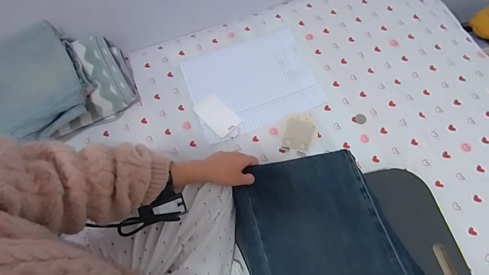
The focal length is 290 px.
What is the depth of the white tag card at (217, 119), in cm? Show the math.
Edge pixels: (201, 100), (236, 135)
Physical size ≈ 11.7 cm
Size in pixels = √((236 − 201)² + (135 − 100)²) = 49 px
Depth = focal length × physical size / size in pixels = 290 × 11.7 / 49 = 69.2 cm
